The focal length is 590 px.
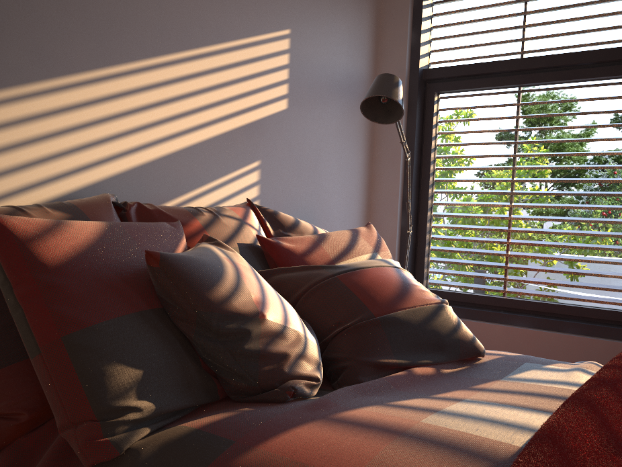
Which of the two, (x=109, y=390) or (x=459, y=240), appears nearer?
(x=109, y=390)

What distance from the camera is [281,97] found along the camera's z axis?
292cm

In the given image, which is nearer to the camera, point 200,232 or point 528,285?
point 200,232

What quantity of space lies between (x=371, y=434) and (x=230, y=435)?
293mm

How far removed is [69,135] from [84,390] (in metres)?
1.06

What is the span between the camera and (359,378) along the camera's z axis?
1682mm

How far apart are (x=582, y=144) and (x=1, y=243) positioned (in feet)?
9.42

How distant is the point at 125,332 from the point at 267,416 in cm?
37

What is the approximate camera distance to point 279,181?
2.94m

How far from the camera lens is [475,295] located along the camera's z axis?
3.46 meters

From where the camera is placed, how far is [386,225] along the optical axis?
143 inches

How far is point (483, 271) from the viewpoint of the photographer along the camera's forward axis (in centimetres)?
348

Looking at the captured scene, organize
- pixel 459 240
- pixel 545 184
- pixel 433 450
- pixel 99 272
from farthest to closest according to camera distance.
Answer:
1. pixel 459 240
2. pixel 545 184
3. pixel 99 272
4. pixel 433 450

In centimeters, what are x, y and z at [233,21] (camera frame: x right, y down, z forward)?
(-33, -91, 262)

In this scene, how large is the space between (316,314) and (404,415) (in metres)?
0.63

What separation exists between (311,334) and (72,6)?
1.32 meters

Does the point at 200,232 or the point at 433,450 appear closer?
the point at 433,450

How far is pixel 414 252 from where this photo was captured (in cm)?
368

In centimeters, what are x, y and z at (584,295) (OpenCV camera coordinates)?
(145, 33, 317)

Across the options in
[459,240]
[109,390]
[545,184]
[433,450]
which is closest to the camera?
[433,450]

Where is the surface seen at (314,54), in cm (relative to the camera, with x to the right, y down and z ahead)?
(2, -92, 313)

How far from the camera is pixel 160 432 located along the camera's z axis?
1276 mm

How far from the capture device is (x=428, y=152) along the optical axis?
3626mm
